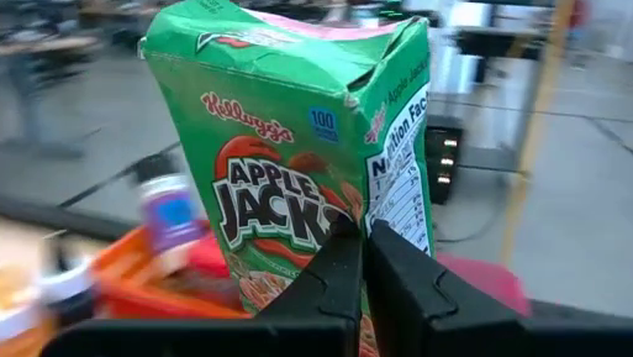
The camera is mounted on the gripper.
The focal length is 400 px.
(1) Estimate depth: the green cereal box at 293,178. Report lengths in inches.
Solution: 4.2
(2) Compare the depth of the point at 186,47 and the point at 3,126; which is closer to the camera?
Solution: point at 186,47
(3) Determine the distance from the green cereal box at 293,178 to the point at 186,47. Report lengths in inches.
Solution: 1.8
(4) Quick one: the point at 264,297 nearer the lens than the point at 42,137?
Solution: Yes.
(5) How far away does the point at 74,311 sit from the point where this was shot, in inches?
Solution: 10.0
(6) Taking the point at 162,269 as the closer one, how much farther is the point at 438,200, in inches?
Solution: 80.4
